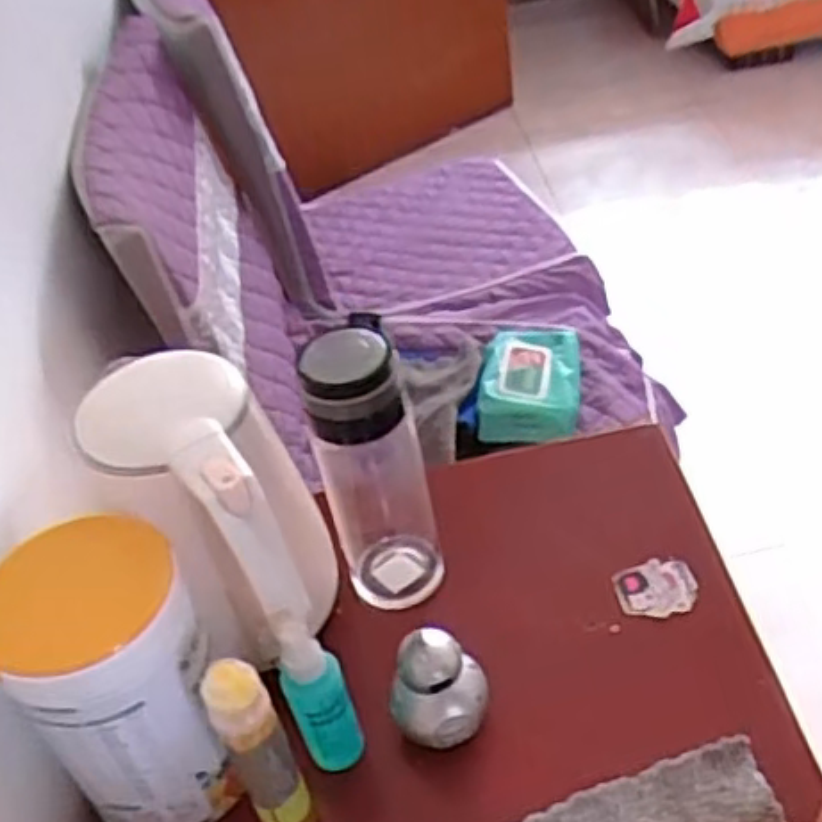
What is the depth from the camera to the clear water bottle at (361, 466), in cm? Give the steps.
Edges: (333, 328), (412, 607)
Actual size across the line of sight ~ 19.9 cm
Size in the image = sqrt((412 - 333)**2 + (607 - 328)**2) = 290 px
Focal length ~ 1030 px
Distance = focal length * actual size / size in the image = 1030 * 19.9 / 290 = 70.7 cm
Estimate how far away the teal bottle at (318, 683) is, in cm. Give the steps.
Edges: (289, 613), (342, 771)
Actual size across the line of sight ~ 10.3 cm
Size in the image = sqrt((342 - 289)**2 + (771 - 613)**2) = 167 px
Distance = focal length * actual size / size in the image = 1030 * 10.3 / 167 = 63.5 cm
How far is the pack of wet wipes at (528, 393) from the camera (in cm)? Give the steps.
Edges: (528, 328), (528, 444)
Actual size across the line of sight ~ 14.8 cm
Size in the image = 444 - 328 = 116 px
Distance = focal length * actual size / size in the image = 1030 * 14.8 / 116 = 131.4 cm
